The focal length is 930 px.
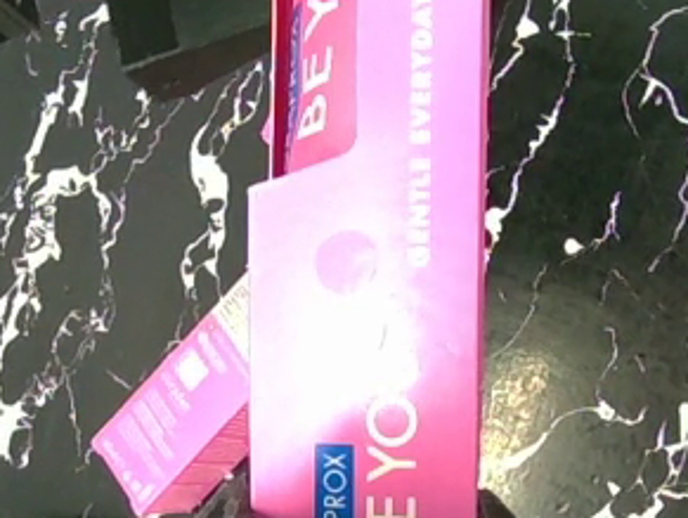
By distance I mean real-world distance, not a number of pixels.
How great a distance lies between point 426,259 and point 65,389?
0.326 metres

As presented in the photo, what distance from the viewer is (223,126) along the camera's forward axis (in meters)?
0.400

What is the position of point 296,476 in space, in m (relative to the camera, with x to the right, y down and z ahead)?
(-0.006, 0.029, 0.122)

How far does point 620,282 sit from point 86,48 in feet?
0.886

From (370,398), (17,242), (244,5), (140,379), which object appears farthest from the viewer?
(17,242)

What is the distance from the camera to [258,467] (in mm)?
124

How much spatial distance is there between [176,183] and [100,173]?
4.3 cm

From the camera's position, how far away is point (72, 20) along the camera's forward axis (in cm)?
45.2

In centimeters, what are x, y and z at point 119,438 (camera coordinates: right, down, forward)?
(-8.6, 6.9, 35.2)

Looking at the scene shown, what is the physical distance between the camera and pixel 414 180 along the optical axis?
12.3 cm

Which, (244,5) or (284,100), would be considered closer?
(284,100)

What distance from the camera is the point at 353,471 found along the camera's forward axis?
12.1 centimetres

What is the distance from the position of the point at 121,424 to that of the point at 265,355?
244 millimetres

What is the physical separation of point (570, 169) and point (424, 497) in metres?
0.227

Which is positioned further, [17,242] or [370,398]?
[17,242]

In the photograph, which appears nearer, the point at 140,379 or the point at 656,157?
the point at 656,157

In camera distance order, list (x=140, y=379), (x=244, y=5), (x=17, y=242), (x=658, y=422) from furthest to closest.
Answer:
(x=17, y=242)
(x=140, y=379)
(x=658, y=422)
(x=244, y=5)

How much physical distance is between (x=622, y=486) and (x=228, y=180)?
0.200m

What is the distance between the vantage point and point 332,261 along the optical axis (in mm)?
125

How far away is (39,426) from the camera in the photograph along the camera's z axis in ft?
1.363

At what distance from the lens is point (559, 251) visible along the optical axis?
322 millimetres

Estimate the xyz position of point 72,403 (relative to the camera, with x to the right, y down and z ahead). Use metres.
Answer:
(-0.120, 0.064, 0.409)

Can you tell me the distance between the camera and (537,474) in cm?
30.9
